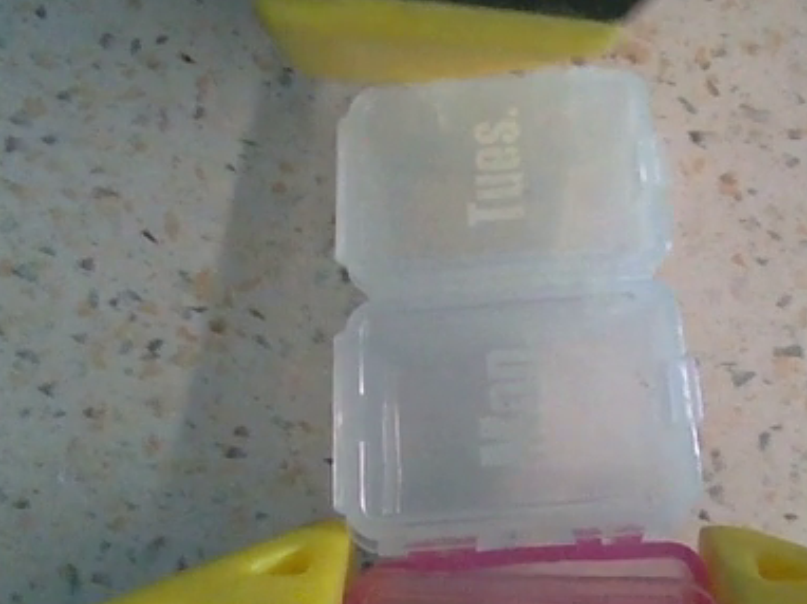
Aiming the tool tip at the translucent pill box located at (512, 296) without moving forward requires 0.002 meters left and 0.031 meters up.
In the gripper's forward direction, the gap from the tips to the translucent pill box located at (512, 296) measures 0.009 meters.
